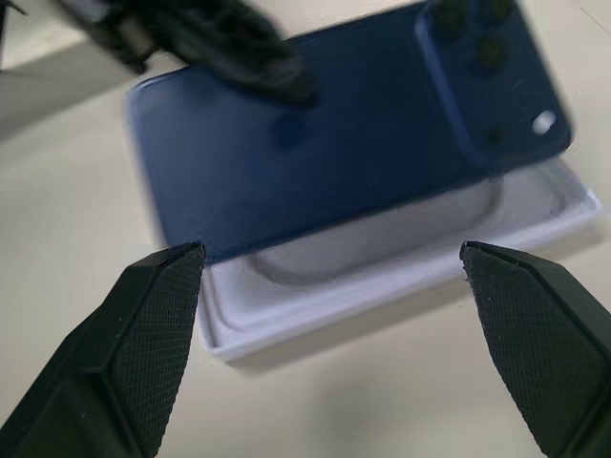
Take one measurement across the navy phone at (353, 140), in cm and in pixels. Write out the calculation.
Real span ≈ 7.7 cm
Edge pixels: (321, 30), (375, 211)
Span in the image = sqrt((375 - 321)^2 + (211 - 30)^2) = 189 px
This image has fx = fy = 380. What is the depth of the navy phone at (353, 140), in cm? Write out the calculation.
Depth = focal length * real span / span in the image = 380 * 7.7 / 189 = 15.5 cm
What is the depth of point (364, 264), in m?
0.175
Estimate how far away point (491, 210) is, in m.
0.180
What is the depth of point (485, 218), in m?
0.178
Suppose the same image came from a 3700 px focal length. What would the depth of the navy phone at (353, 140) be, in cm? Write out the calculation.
Depth = focal length * real span / span in the image = 3700 * 7.7 / 189 = 150.7 cm
